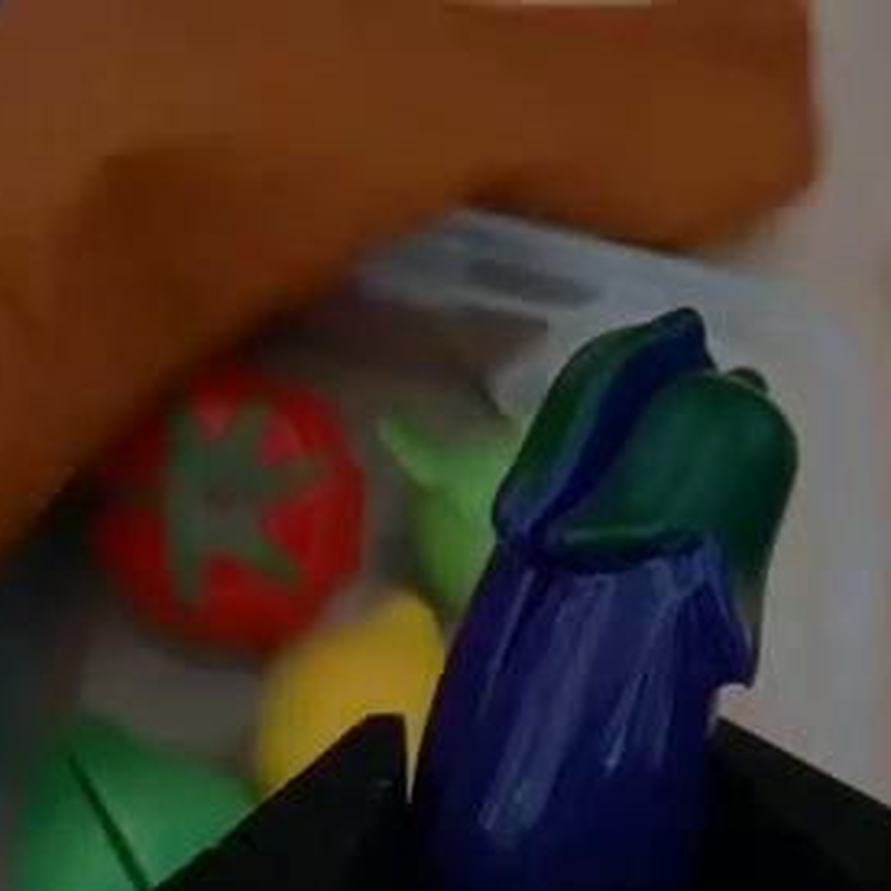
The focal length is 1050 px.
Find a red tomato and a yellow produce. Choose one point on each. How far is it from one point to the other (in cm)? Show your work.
Red tomato: at (231, 520), depth ≈ 19.4 cm
Yellow produce: at (354, 669), depth ≈ 20.1 cm
Gap across the image ≈ 3.6 cm
Depth gap = 20.1 − 19.4 = 0.7 cm
Total distance = √(gap across the image² + depth gap²) = √(3.6² + 0.7²) = 3.7 cm
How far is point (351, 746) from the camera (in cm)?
9.7
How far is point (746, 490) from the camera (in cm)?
8.8
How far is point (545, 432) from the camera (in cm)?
9.1
